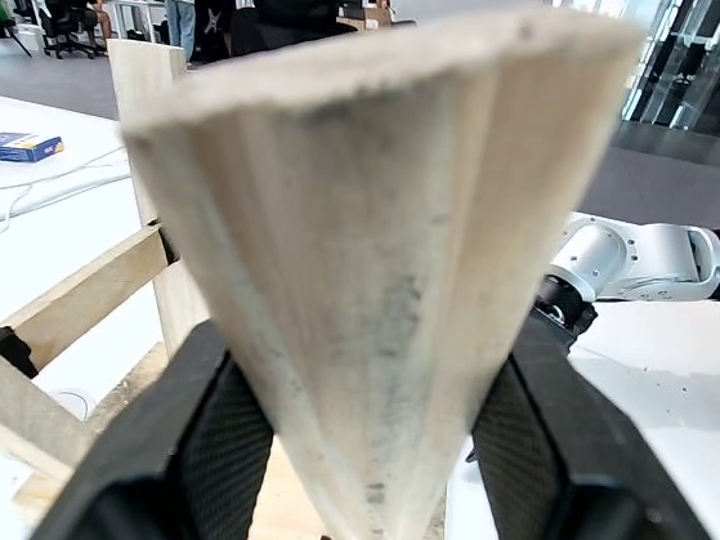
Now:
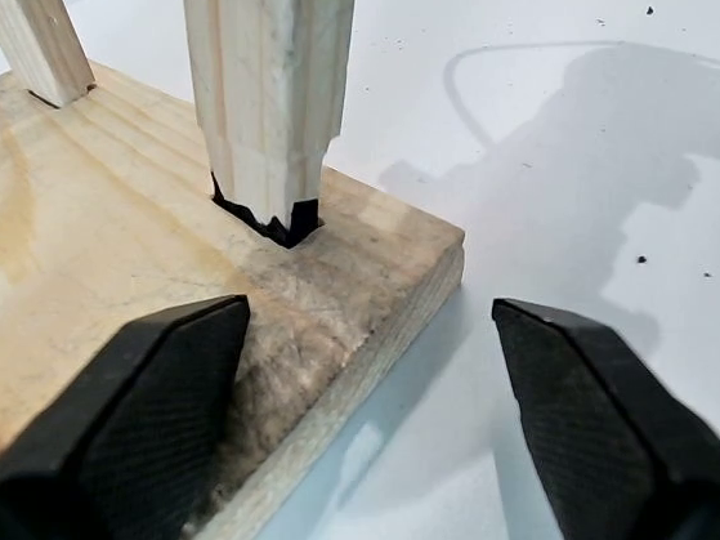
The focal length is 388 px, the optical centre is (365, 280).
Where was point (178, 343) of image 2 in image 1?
on the gripper
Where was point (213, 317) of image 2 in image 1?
on the gripper
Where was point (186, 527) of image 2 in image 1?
on the gripper
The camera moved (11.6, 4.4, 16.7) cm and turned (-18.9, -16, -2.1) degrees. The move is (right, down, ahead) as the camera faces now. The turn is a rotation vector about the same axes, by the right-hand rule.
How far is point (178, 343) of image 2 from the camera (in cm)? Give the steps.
Match in image 1: it moves with the camera, so can't triangulate
Estimated depth ≈ 6.9 cm
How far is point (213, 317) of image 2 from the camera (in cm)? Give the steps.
Match in image 1: it moves with the camera, so can't triangulate
Estimated depth ≈ 7.9 cm
